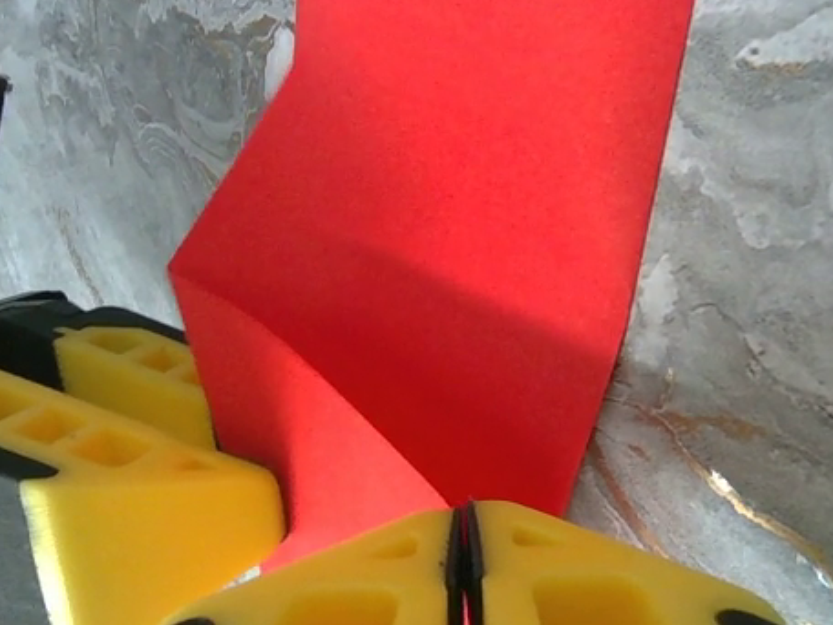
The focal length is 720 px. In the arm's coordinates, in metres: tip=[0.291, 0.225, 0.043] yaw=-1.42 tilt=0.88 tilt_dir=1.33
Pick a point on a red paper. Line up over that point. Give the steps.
Red paper: at (406, 267)
Going straight down, the gripper lands at: (603, 470)
Offset right in the picture ≈ -0.040 m
Offset up in the picture ≈ 0.029 m
Picture right, in the arm's axes = (cos(yaw), sin(yaw)) = (cos(-1.42), sin(-1.42)) = (0.150, -0.989)
Picture up, in the arm's axes = (-sin(yaw), cos(yaw)) = (0.989, 0.150)
Move = offset right · picture right + offset up · picture up = -0.040 · (0.150, -0.989) + 0.029 · (0.989, 0.150) = (0.023, 0.044) m
Goal = tip + move = (0.291, 0.225) + (0.023, 0.044) = (0.314, 0.269) m
Distance to move = √(0.023² + 0.044²) = 0.050 m
Lined up already (within 0.02 m)? 0.050 ≥ 0.02, so no
